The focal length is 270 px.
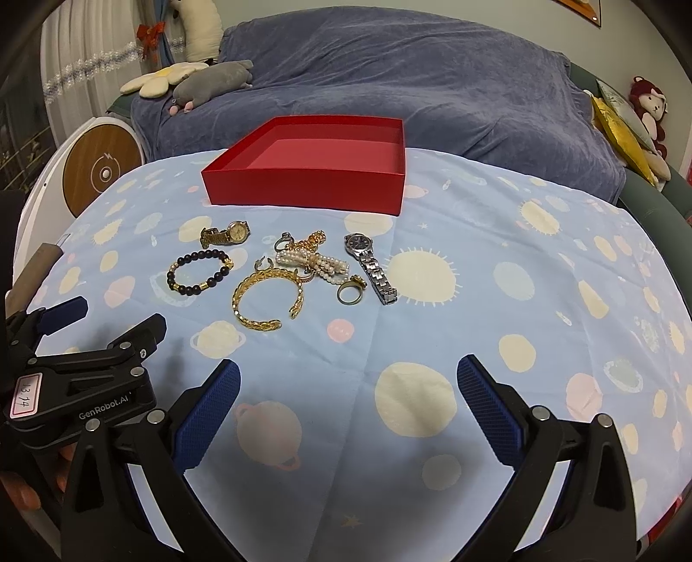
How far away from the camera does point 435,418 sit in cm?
14.4

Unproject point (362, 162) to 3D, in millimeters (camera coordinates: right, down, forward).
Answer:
(25, -178, 375)

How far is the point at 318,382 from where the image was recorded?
16.3cm

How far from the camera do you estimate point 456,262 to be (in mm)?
235

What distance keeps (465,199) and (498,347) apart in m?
0.202

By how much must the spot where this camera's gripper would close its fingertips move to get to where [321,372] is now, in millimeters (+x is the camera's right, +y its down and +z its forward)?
(-17, 24, 38)

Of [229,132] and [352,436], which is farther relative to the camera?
[229,132]

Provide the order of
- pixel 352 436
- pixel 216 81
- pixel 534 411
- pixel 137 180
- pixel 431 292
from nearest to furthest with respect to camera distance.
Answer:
pixel 534 411 → pixel 352 436 → pixel 431 292 → pixel 137 180 → pixel 216 81

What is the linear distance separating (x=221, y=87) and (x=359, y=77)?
2.130ft

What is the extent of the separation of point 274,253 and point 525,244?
0.270 m

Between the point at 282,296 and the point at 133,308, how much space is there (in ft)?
0.515

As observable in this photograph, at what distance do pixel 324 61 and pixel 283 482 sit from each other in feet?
4.687

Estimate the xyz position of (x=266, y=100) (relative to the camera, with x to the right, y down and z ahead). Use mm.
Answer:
(-301, -681, 805)

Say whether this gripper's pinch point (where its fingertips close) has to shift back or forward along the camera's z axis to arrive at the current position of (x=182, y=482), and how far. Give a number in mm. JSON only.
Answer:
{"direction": "back", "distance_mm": 89}

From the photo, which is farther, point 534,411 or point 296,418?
point 296,418

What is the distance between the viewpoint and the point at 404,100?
2.428ft

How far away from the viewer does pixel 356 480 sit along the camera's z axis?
4.72 inches

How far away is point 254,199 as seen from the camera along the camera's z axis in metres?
0.294

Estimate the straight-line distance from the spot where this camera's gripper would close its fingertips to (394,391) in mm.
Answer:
54

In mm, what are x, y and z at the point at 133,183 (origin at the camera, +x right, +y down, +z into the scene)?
(-455, -208, 405)

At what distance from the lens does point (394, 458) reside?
12.9cm

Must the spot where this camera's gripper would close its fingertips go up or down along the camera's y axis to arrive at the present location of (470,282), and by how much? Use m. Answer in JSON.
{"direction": "up", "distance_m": 0.035}

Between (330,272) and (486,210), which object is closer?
(330,272)

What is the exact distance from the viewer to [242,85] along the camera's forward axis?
1.013 m

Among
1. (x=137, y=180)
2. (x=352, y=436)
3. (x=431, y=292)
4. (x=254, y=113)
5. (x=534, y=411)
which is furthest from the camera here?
(x=254, y=113)

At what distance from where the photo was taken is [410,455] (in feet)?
0.423

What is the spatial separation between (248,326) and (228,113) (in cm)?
100.1
